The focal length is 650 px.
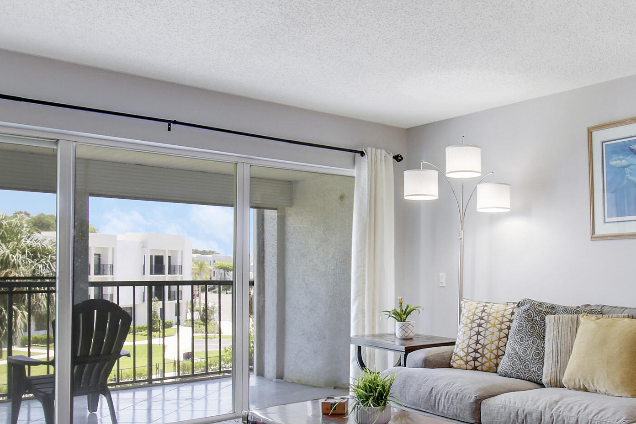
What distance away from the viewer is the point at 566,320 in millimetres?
3605

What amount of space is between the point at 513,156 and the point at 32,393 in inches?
142

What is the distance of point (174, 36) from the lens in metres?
3.76

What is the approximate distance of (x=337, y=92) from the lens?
475cm

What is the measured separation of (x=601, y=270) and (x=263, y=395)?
2.66 meters

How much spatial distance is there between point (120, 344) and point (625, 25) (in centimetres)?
362

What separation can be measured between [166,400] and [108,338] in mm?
640

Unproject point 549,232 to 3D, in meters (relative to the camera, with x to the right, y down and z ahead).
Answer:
(1.66, 0.15, 4.42)

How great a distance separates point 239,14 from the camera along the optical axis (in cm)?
339

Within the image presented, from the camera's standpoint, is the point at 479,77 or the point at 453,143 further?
the point at 453,143

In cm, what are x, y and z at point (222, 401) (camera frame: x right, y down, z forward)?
(-68, 141, 481)

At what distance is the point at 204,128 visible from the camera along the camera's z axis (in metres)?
4.77

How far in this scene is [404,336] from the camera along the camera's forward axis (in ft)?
15.1

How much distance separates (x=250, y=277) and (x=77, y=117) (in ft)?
5.09

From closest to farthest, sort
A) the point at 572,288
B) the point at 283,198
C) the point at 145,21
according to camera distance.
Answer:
the point at 145,21 < the point at 572,288 < the point at 283,198

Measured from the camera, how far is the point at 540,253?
447 cm

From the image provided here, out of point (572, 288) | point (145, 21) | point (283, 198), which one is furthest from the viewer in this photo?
point (283, 198)

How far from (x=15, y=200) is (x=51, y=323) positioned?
0.77 m

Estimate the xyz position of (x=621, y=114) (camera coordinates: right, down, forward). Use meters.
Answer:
(1.96, -0.63, 4.01)

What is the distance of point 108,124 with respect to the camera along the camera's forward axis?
4.43 meters

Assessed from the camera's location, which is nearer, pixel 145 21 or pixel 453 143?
pixel 145 21

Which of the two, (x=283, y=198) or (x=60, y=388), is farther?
(x=283, y=198)

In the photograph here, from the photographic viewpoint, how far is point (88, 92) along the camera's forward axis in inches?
172
